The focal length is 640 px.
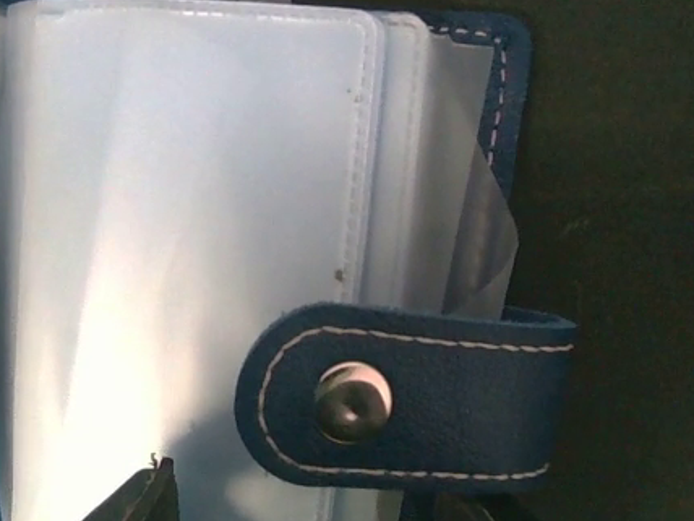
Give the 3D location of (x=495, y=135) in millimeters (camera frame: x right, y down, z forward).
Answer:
(21, -18, 93)

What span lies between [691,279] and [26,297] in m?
0.10

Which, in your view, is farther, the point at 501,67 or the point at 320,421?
the point at 501,67

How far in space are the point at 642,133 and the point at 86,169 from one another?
8.0 centimetres

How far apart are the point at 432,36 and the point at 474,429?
52mm

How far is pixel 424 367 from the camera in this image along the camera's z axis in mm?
70

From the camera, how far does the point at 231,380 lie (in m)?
0.09

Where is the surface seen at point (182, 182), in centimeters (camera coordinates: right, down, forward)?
(-2.4, -1.1, 9.1)

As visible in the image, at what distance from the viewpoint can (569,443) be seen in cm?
9.6

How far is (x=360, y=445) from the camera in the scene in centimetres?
6.9

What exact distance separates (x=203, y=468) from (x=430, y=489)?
0.123ft

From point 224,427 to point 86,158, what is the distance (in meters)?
0.04

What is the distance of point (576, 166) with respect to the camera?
9.4cm

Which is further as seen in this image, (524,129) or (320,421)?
(524,129)

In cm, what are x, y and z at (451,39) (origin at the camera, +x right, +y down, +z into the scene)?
(1.5, -3.1, 9.2)

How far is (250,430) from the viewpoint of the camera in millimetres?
67

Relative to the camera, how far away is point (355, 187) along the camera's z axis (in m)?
0.09

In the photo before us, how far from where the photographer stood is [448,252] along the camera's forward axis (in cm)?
9.2

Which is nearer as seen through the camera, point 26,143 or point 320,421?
point 320,421

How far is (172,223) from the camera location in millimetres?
91
